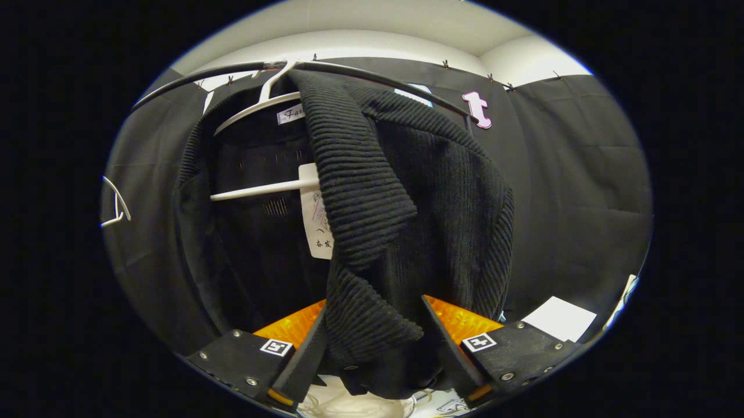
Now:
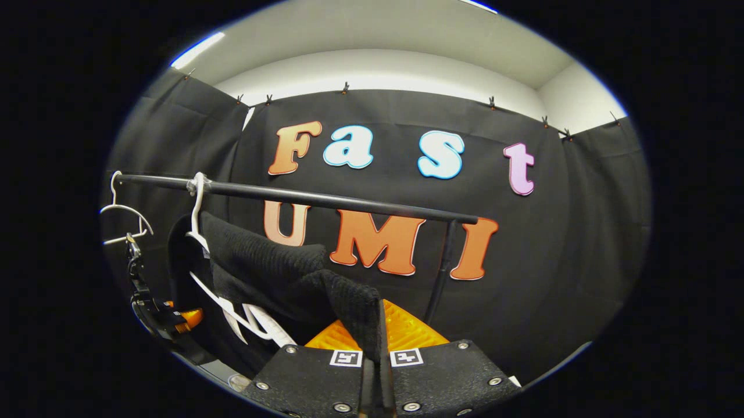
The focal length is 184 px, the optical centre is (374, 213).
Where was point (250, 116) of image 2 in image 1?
[209, 100]
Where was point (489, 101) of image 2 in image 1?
[443, 63]
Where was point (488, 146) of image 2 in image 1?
[449, 94]
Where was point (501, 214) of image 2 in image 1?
hidden
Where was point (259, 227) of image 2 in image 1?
hidden
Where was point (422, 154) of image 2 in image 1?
hidden
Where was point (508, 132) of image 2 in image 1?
[463, 84]
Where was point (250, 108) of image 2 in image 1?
[209, 92]
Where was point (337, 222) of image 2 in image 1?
hidden
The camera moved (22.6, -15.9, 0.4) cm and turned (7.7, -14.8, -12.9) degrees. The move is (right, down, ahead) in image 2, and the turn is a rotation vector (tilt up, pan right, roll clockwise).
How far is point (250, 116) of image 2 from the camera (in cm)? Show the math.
In image 1: (209, 100)
Lens distortion: too large to triangulate
Depth by eye ~ 95.5 cm
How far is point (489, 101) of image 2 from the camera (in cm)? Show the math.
In image 1: (443, 63)
Lens distortion: too large to triangulate
Depth by eye ~ 71.8 cm
